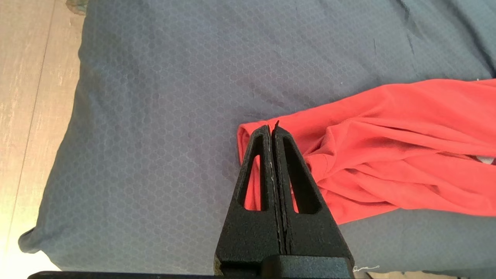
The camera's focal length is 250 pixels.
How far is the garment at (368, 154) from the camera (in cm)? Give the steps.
Real span ≈ 13.3 cm
Edges: (365, 91), (372, 215)
Span in pixels = √((372 − 365)² + (215 − 91)²) = 124 px
Depth = focal length × real span ÷ span in pixels = 250 × 13.3 ÷ 124 = 26.8 cm
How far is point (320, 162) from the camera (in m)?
0.201
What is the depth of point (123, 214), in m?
0.216
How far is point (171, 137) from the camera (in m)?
0.225
